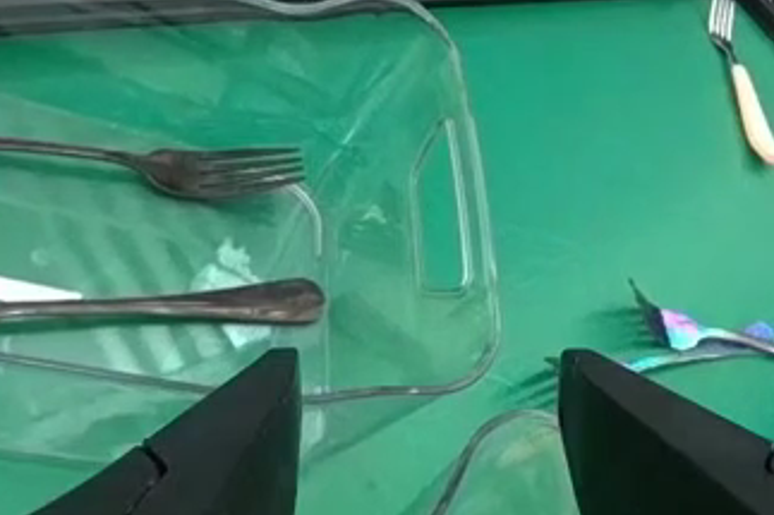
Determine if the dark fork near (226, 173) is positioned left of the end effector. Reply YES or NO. YES.
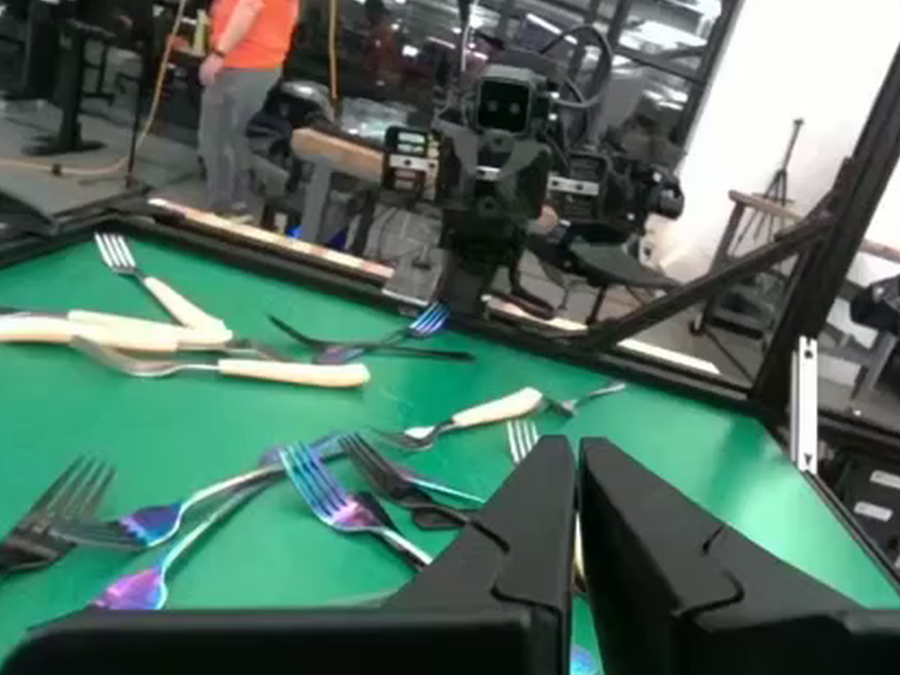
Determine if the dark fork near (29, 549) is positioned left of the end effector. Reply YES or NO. YES.
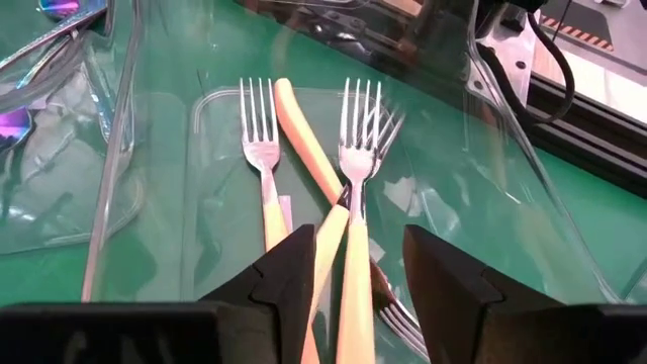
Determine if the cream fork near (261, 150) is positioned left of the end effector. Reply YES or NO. YES.
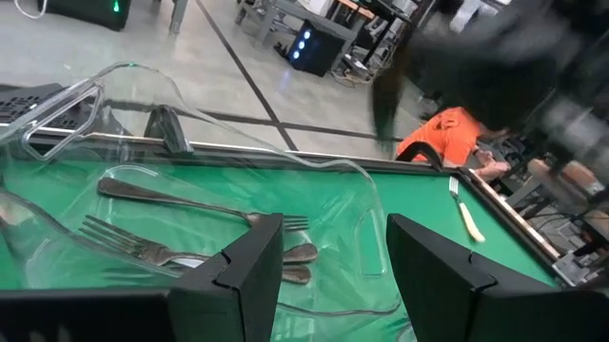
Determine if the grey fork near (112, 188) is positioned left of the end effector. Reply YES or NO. YES.
